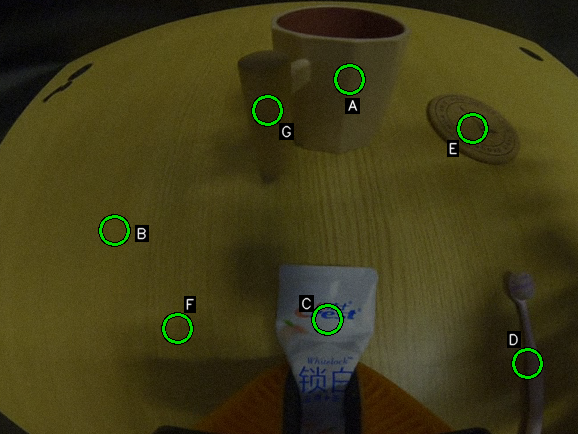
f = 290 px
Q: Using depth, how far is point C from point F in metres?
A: 0.097
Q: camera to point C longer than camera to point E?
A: no
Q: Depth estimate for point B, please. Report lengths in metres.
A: 0.186
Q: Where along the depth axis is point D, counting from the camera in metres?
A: 0.119
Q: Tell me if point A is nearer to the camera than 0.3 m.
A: yes
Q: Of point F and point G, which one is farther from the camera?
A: point F
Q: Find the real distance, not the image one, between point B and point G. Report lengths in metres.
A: 0.151
